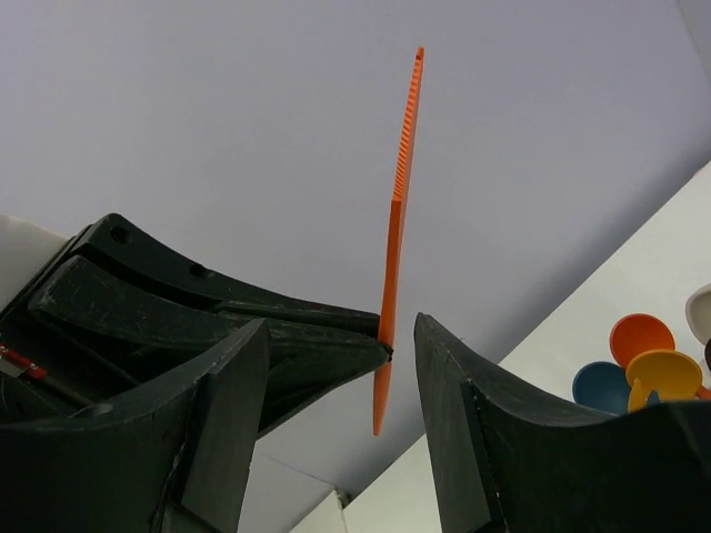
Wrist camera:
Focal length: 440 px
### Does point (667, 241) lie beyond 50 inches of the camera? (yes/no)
no

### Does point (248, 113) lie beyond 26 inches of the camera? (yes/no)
no

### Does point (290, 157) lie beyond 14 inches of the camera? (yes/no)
yes

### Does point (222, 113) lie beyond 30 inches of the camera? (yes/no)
no

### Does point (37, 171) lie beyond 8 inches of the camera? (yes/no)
yes

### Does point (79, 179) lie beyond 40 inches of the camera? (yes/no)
no

